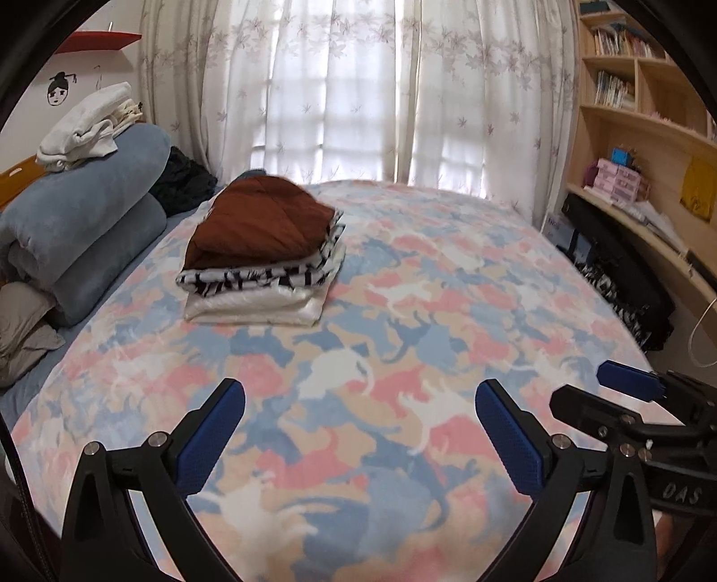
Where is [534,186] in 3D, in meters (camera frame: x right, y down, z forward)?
(0.880, -0.584, 1.077)

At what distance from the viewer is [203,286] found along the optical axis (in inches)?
18.40

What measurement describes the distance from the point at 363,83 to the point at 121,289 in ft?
4.205

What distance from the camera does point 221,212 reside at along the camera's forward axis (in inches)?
18.57

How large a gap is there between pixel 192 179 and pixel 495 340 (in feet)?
4.499

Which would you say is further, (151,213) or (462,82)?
(462,82)

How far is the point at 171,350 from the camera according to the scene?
16.86 inches

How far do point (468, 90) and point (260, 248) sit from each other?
4.243ft

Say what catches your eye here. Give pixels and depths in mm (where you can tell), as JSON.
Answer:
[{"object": "black bag", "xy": [619, 278]}, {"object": "rust-brown garment", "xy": [265, 224], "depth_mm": 455}, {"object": "patterned bedspread", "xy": [426, 314], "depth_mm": 555}, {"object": "dark garment", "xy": [184, 184], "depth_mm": 1021}]

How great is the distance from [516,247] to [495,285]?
286 mm

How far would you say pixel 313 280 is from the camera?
48.8 centimetres

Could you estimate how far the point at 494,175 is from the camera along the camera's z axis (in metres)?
1.224

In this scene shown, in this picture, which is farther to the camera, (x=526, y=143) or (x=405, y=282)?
(x=526, y=143)

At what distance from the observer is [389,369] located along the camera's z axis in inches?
17.38

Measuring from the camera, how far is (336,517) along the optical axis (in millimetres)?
245

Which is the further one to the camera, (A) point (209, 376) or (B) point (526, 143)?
(B) point (526, 143)

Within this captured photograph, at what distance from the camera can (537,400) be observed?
15.16 inches

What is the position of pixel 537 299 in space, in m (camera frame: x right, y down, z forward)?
(0.468, -0.011, 0.612)
